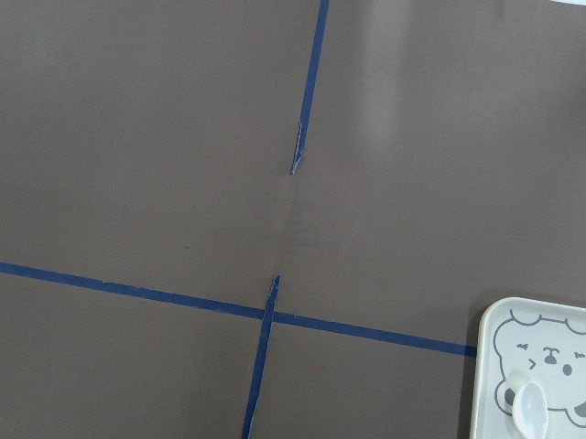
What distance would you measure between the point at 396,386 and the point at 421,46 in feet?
1.19

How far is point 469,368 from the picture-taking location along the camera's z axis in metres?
0.41

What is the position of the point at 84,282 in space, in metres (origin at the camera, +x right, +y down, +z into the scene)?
(-0.208, 0.060, 0.424)

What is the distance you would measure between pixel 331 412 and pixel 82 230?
305mm

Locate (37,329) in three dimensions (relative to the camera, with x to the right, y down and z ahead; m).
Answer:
(-0.251, 0.105, 0.415)

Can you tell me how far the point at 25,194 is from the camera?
44.0cm

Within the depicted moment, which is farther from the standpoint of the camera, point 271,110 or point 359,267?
point 271,110

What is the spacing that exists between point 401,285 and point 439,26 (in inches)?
11.56

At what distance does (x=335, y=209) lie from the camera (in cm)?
43.9

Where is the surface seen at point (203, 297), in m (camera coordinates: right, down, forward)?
(-0.089, 0.075, 0.422)

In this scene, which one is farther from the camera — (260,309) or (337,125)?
(337,125)

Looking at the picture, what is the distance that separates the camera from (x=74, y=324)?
416 millimetres

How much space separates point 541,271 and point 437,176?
140mm

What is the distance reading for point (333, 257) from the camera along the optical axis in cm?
43.0

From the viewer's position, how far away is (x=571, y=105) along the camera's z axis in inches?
18.16

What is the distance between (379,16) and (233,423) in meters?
0.46

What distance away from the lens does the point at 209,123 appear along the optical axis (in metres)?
0.46

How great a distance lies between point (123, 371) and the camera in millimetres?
409

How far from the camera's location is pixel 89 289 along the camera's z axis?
1.387 ft

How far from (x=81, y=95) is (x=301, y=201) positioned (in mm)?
265
